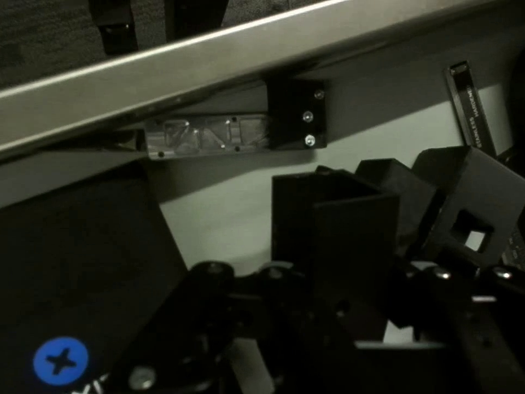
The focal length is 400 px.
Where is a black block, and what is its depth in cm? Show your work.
Pixel: (485, 192)
Opposite edges: (462, 256), (476, 148)
Apparent size = √((476 − 462)² + (256 − 148)²) = 109 px
Physical size ≈ 5.4 cm
Depth = focal length × physical size / apparent size = 400 × 5.4 / 109 = 19.8 cm
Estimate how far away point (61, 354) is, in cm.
16.9
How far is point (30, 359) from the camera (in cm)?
16.5
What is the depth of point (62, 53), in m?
0.907
